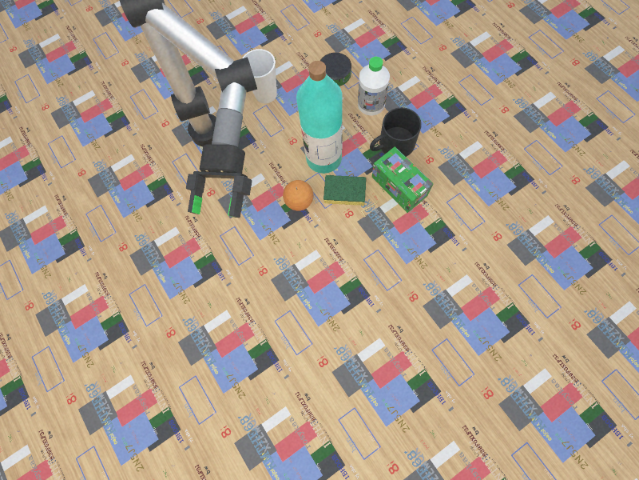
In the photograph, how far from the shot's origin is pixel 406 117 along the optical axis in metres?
0.978

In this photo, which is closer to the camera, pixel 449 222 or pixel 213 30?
pixel 449 222

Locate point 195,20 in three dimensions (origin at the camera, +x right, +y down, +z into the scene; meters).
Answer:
(-0.349, -0.616, 1.167)

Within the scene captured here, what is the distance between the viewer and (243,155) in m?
0.780

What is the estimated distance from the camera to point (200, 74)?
3.635ft

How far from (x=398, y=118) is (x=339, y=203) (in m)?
0.250

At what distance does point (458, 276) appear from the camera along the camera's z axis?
0.908m

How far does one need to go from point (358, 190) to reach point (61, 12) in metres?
1.028

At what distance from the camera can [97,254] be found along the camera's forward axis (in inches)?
37.97

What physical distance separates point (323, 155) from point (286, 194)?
11.9 cm

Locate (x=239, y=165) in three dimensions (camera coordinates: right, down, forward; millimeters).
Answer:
(-149, -139, 771)

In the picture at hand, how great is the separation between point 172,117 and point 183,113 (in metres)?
0.181

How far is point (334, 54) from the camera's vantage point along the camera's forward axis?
3.493ft

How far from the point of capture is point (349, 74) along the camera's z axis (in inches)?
41.53

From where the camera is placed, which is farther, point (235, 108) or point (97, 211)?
point (97, 211)

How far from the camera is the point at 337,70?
41.26 inches

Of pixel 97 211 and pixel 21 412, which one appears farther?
pixel 97 211

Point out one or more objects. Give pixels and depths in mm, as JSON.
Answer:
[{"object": "sponge", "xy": [344, 190], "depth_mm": 955}, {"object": "box", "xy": [401, 179], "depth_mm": 909}, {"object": "bottle", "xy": [321, 119], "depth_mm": 790}, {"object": "cup", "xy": [259, 68], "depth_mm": 1032}]
